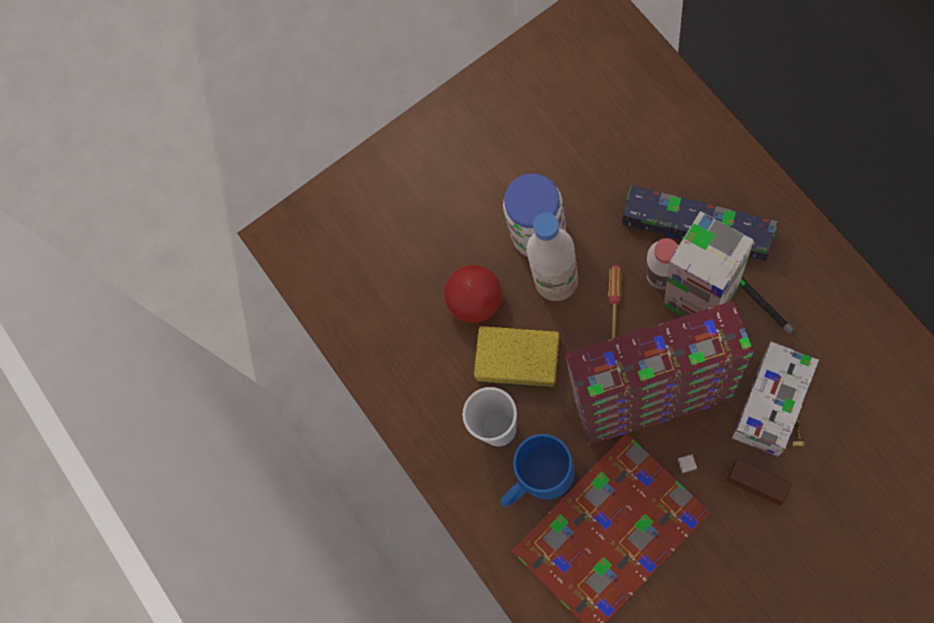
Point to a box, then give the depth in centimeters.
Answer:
[683,212], 156.6 centimeters

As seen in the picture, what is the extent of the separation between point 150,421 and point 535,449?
1.677 ft

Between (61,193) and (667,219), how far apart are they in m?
1.462

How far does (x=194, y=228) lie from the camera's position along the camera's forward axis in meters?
2.418

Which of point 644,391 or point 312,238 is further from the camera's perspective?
point 312,238

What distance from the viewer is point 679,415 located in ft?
4.989

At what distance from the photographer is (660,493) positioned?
1502 millimetres

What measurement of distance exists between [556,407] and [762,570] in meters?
0.335

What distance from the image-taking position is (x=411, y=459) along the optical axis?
1565 millimetres

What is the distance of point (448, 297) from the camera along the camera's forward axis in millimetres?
1559

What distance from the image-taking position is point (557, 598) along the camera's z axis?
1484mm

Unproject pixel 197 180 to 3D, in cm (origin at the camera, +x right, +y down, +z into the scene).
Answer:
(-56.8, -27.5, 244.6)

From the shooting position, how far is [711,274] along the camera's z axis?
137.1cm

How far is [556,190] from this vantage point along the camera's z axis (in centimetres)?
149.3

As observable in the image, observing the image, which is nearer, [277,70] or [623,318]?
[623,318]

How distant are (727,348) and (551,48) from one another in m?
0.629

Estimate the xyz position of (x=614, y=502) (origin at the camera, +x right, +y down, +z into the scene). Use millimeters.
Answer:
(191, 248, 1506)

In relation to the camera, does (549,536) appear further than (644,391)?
Yes
